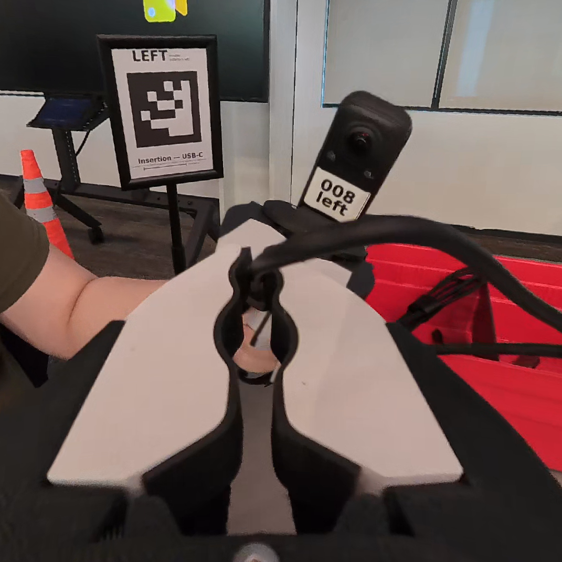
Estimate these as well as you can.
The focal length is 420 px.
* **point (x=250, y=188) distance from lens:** 293.6 centimetres.
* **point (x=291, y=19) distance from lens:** 253.7 centimetres.
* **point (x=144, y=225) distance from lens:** 287.0 centimetres.
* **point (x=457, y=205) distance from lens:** 280.0 centimetres.
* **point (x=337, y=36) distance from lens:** 265.2 centimetres.
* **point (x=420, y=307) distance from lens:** 46.7 centimetres.
